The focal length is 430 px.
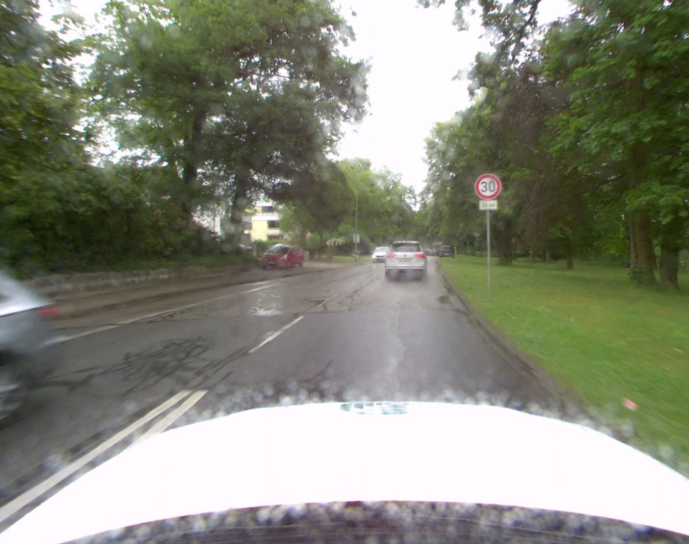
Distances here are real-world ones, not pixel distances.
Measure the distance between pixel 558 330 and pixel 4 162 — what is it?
45.6 feet

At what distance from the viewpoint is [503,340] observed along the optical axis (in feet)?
20.1

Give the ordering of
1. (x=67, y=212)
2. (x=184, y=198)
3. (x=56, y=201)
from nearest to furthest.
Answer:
(x=56, y=201) → (x=67, y=212) → (x=184, y=198)

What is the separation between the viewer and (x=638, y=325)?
20.5 feet

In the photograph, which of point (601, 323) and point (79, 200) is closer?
point (601, 323)

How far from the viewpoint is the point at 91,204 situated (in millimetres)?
12887

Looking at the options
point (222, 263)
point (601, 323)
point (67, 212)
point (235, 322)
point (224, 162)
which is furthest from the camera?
point (222, 263)

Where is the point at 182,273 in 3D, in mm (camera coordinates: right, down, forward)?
(-6815, 21, 18773)

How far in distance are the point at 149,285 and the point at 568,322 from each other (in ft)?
47.8

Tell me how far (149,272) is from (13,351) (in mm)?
13798

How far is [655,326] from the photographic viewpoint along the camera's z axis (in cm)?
618

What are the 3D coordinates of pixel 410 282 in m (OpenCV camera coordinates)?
(2.62, 0.36, 16.86)

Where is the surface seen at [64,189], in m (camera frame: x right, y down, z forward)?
(-7.55, -2.25, 12.02)

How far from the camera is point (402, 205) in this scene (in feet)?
226

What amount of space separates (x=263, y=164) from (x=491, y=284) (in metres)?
13.1

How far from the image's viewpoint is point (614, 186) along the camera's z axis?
17100mm

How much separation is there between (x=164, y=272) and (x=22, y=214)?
6.67 metres

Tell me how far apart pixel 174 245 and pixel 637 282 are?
1758 cm

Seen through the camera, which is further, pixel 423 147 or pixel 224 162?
pixel 423 147

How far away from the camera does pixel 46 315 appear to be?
4.33 meters

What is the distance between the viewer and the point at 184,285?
17.2 m

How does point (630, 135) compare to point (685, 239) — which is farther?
point (685, 239)

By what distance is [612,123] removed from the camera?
10232 mm
